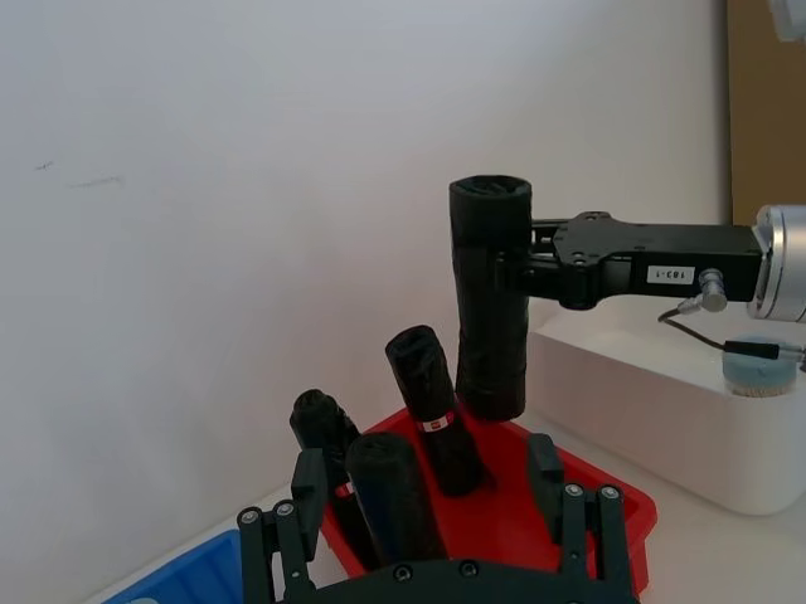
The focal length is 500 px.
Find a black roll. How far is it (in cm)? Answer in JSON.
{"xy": [416, 352], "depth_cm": 39.1}
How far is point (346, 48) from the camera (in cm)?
49.0
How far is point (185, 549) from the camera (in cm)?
48.4
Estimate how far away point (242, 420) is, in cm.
49.8
